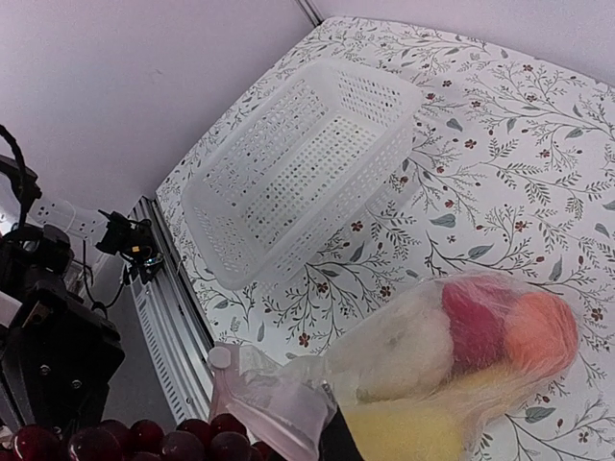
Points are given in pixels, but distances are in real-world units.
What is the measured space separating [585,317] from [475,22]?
52.3 centimetres

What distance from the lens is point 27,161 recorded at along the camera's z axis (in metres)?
0.601

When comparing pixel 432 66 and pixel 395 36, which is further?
pixel 395 36

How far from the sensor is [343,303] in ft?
1.338

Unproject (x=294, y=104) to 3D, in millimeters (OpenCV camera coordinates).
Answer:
(-24, -216, 542)

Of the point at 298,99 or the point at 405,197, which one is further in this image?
the point at 298,99

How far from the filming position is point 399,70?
0.554 m

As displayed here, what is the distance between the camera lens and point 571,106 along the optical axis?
0.345 m

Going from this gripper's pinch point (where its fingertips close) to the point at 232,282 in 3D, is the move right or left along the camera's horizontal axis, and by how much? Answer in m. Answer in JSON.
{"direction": "left", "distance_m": 0.091}

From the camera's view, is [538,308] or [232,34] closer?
[538,308]

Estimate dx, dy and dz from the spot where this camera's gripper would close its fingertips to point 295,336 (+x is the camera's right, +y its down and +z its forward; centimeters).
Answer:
(-1.9, 9.1, 32.6)

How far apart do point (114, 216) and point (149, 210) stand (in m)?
0.212

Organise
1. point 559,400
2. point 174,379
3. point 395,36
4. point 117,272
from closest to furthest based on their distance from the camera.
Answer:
point 559,400 < point 174,379 < point 395,36 < point 117,272

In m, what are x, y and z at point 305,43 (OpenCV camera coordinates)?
(-0.009, -0.499, 0.791)

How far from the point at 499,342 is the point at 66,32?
3.098ft

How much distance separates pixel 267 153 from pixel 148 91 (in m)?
0.426

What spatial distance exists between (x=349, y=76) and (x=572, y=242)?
0.390m

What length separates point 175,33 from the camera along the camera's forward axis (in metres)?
0.675

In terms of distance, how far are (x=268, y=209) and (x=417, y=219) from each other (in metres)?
0.255

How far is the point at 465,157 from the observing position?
0.407m

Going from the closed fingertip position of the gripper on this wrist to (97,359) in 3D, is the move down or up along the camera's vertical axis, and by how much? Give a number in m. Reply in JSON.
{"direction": "down", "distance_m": 0.026}

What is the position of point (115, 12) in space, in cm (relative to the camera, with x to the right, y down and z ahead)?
(-45.3, -50.6, 56.2)

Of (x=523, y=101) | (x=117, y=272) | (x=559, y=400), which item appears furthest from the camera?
(x=117, y=272)

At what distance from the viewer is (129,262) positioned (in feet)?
2.408

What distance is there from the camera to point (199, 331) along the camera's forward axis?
51.6cm

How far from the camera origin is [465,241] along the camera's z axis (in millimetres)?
360

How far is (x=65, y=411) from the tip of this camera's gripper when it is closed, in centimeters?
15.1
